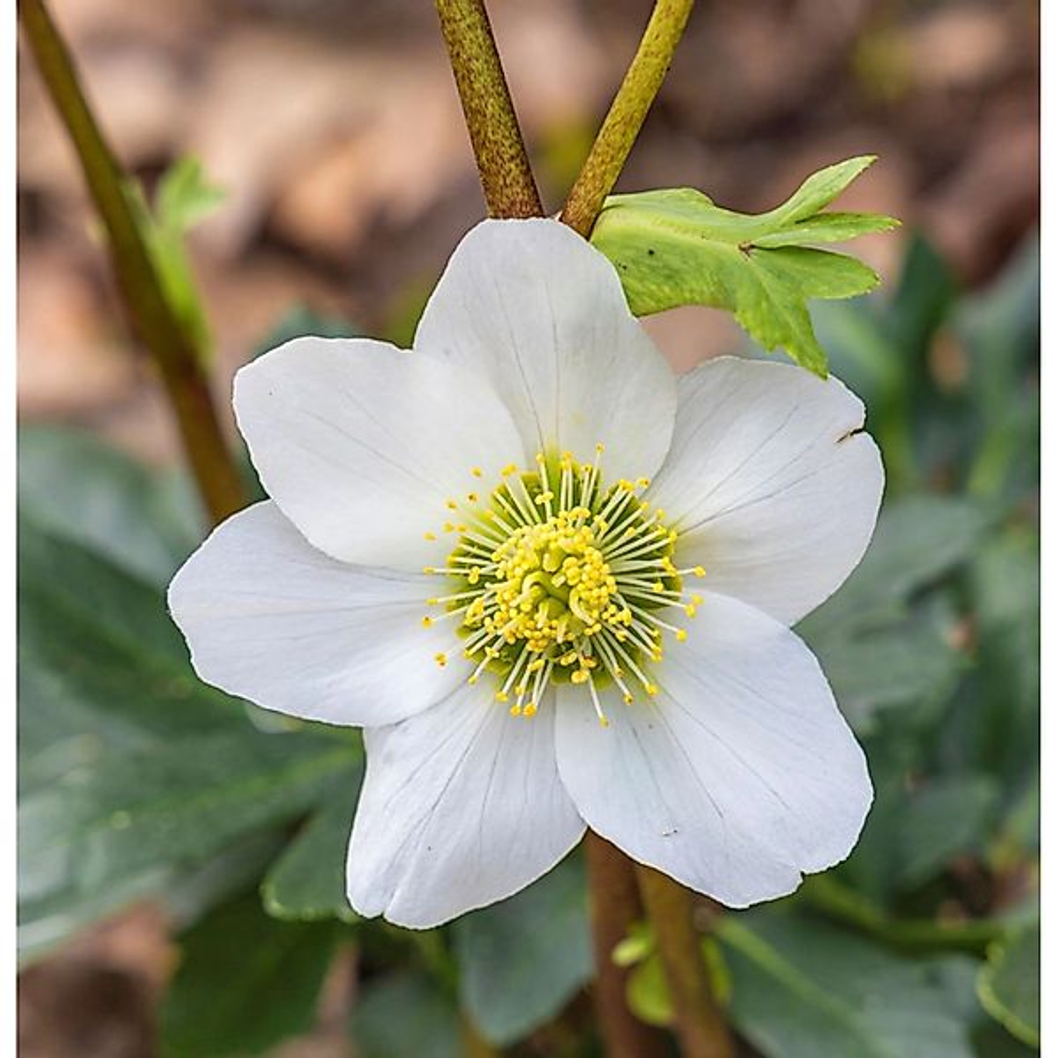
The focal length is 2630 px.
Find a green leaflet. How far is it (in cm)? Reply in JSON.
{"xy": [743, 258], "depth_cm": 24.9}
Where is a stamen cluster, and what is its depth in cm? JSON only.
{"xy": [561, 582], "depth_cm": 26.6}
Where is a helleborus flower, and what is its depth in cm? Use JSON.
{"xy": [545, 586], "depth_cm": 26.8}
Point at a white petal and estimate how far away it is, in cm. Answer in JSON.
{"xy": [723, 760], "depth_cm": 25.6}
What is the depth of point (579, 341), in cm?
25.3
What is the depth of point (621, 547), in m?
0.266
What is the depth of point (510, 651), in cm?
27.0
